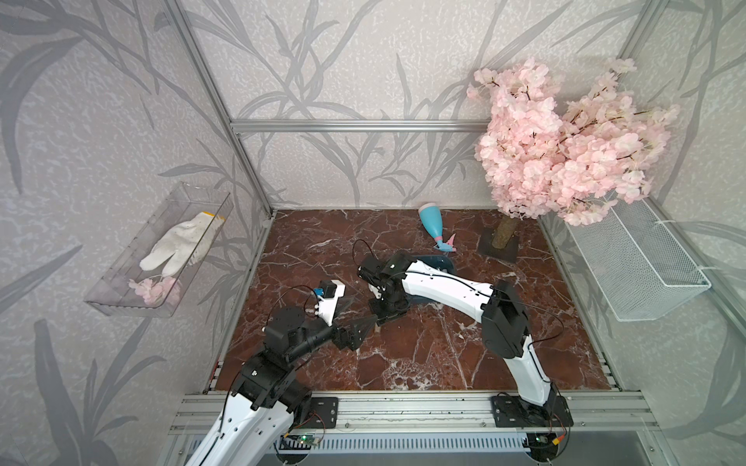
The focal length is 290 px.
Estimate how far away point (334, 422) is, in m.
0.73
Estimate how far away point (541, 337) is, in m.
0.89
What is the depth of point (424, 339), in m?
0.88
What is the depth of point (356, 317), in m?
0.92
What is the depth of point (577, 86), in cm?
88.5
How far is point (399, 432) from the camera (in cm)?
73.0
